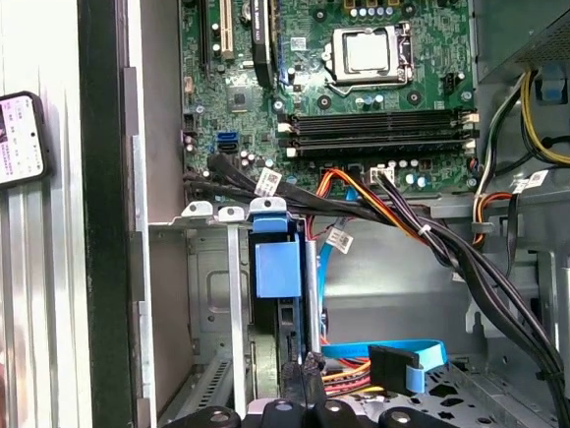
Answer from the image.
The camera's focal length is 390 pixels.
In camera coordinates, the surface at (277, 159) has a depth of 329 mm.
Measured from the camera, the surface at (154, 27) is 282 mm away.
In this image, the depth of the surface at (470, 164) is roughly 324 mm.
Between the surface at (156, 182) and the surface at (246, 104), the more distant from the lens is the surface at (246, 104).
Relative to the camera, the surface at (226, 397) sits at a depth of 243 mm.
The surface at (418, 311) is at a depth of 340 mm.
